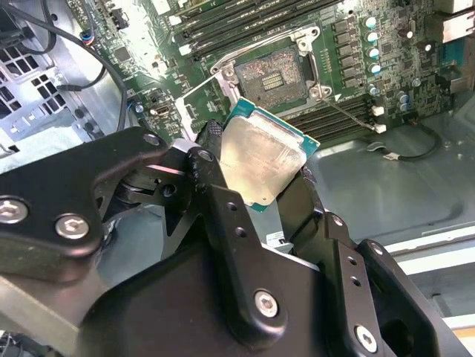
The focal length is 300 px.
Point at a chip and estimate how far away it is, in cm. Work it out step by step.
Pixel: (260, 159)
Edge pixels: (222, 136), (291, 178)
Size in the image = √((291 - 222)² + (178 - 136)²) = 81 px
Real size ≈ 4.1 cm
Distance from the camera = focal length · real size / size in the image = 300 · 4.1 / 81 = 15.2 cm
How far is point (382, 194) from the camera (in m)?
0.249
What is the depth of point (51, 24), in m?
0.246
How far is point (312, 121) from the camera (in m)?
0.301
